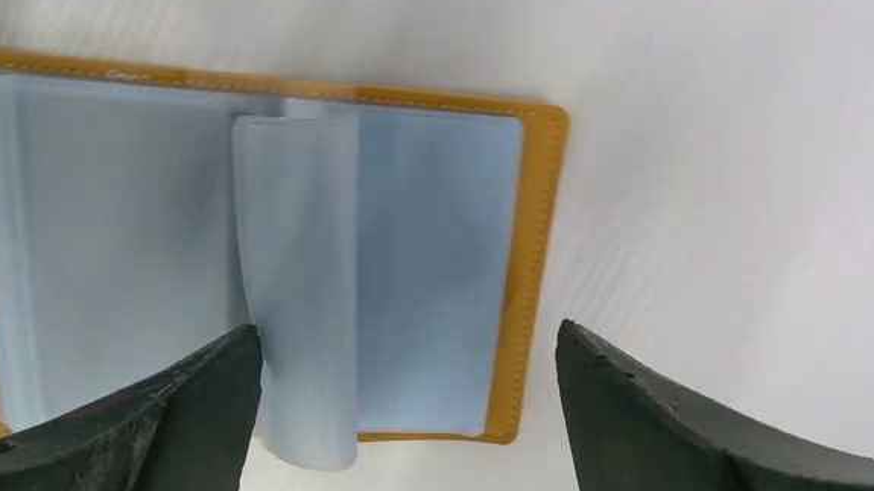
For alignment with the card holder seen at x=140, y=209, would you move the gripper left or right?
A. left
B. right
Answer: A. left
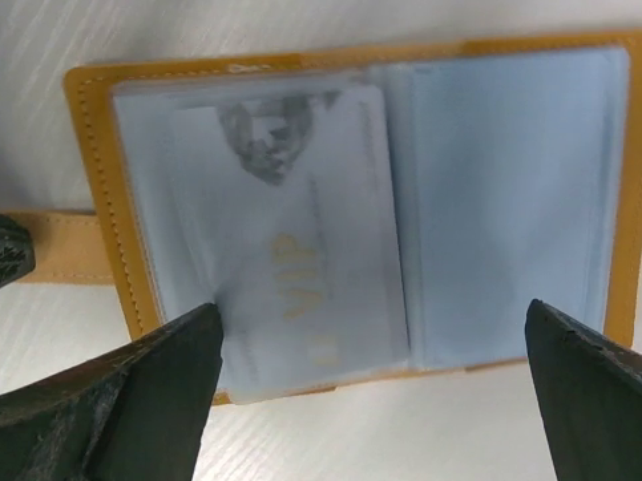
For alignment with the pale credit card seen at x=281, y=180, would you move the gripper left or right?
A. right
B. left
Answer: B. left
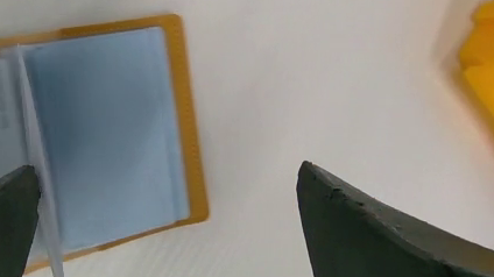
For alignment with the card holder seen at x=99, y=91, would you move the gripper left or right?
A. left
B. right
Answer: A. left
